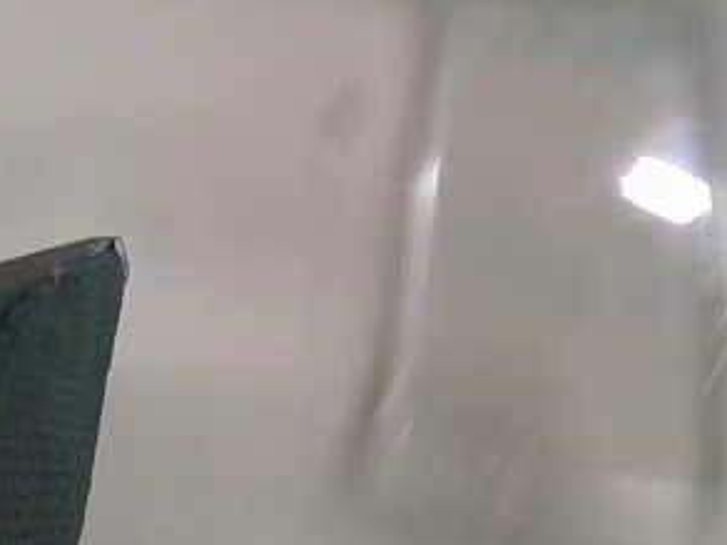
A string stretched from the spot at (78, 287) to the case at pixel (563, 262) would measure 10 cm.
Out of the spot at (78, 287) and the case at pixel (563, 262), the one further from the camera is the case at pixel (563, 262).
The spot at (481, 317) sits 16 cm from the camera.
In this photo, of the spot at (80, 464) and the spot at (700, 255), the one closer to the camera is the spot at (80, 464).
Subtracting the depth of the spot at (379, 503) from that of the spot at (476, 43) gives 5 cm.
